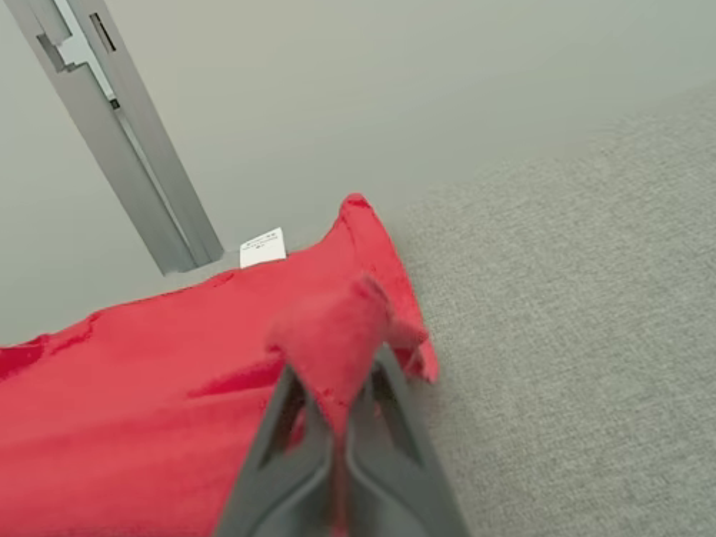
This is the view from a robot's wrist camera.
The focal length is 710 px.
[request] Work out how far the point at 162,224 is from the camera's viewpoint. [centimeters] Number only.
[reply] 72.5
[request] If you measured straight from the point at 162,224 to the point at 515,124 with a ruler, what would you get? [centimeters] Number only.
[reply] 37.0
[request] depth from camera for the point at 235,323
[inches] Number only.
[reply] 12.6
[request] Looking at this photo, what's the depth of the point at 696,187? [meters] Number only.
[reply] 0.328
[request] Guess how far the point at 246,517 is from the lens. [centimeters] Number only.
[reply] 7.2
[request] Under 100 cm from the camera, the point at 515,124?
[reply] yes
